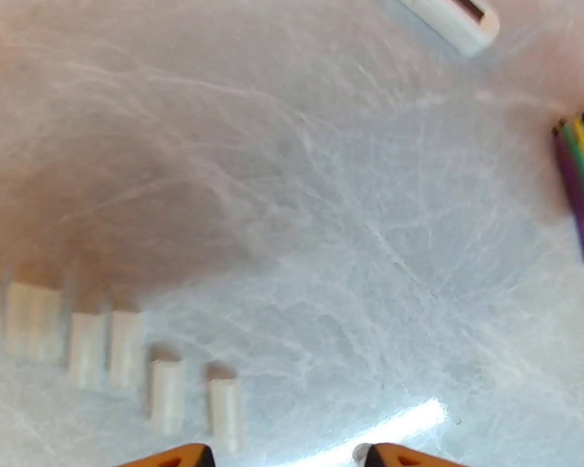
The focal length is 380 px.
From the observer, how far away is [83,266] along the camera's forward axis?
0.166 meters

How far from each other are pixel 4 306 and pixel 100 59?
0.148 meters

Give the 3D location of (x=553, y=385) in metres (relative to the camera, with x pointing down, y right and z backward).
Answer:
(0.116, 0.215, -0.229)

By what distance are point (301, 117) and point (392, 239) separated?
84 mm

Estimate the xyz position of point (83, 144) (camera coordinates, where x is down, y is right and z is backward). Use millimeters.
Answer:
(-49, -109, -172)

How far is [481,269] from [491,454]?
0.138 m

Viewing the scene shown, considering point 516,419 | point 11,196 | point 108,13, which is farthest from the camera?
point 516,419

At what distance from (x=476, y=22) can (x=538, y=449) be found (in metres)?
0.341

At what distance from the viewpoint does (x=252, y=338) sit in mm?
181

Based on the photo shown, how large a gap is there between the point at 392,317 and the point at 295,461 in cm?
9.6

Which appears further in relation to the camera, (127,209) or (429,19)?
(429,19)

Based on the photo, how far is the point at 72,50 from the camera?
0.176 metres

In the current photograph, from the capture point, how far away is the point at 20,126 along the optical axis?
16.4 centimetres

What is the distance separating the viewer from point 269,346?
0.183 m

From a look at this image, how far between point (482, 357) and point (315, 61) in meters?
0.211

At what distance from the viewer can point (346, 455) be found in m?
0.185

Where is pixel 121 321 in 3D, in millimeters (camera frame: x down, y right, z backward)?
(41, -82, -166)

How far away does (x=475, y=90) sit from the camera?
23.7cm

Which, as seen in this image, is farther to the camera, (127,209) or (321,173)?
(321,173)

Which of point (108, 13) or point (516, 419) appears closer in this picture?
point (108, 13)

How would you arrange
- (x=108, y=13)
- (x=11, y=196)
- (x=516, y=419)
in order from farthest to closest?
(x=516, y=419) > (x=108, y=13) > (x=11, y=196)

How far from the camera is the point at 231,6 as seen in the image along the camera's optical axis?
20.1 cm

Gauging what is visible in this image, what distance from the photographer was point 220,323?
0.179 meters
